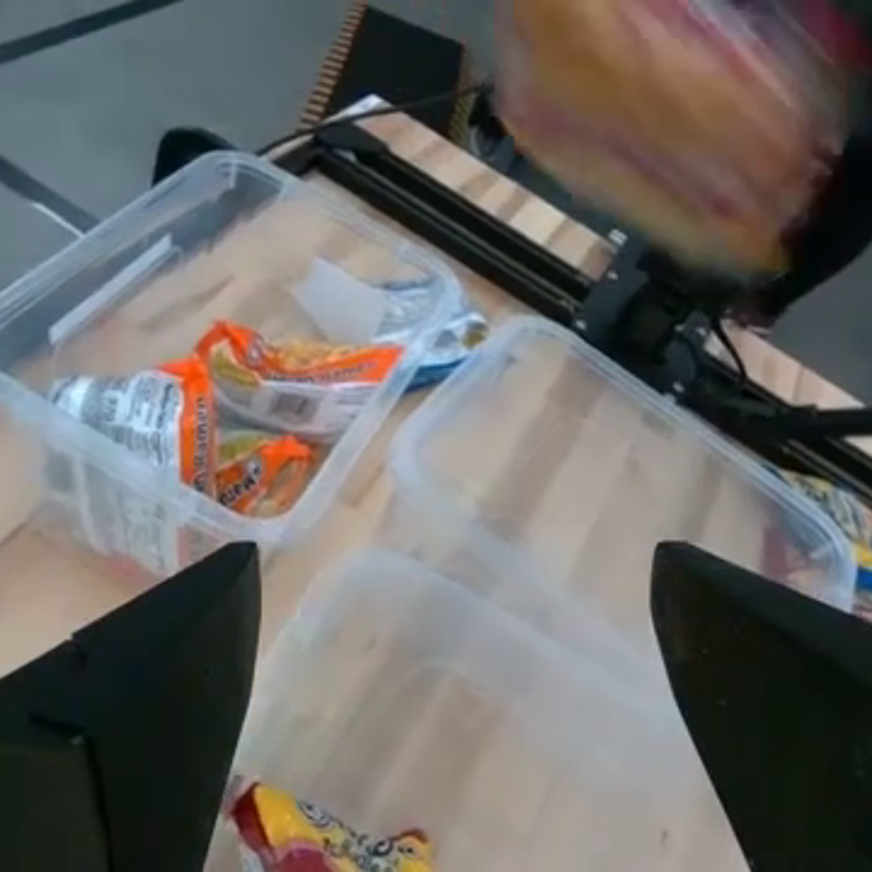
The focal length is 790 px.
(1) Tell me the sideways offset of the packet seen at (294, 386) relative to the end effector. Answer in centimetres.
Solution: Approximately 6.7 centimetres left.
(2) Ignoring left-right and up-down, how far ahead of the fingers along the gripper's axis is the packet seen at (294, 386)? Answer in centimetres.
Solution: 36.2 centimetres more.
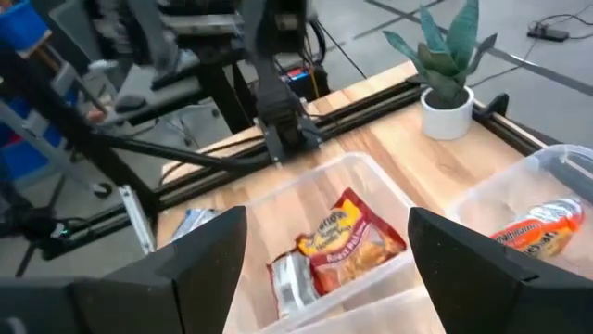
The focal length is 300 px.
(3) Tell me the sideways offset of the packet seen at (540, 232) relative to the end effector. Answer in centimetres.
Solution: Approximately 25.4 centimetres right.
(4) Ignoring left-right and up-down, how far ahead of the fingers along the gripper's axis is the packet seen at (540, 232)? Answer in centimetres.
Solution: 18.8 centimetres more.
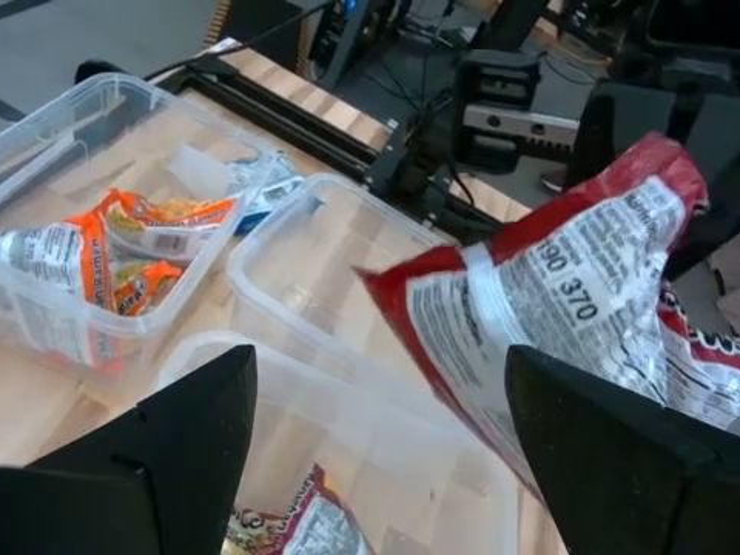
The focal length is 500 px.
(5) Tell me the sideways offset of the red-and-white packet seen at (552, 287) relative to the end effector. Answer in centimetres.
Solution: Approximately 5.0 centimetres right.
(6) Ignoring left-right and up-down, how far ahead of the fingers along the gripper's axis is the red-and-white packet seen at (552, 287)? Answer in centimetres.
Solution: 3.3 centimetres more.
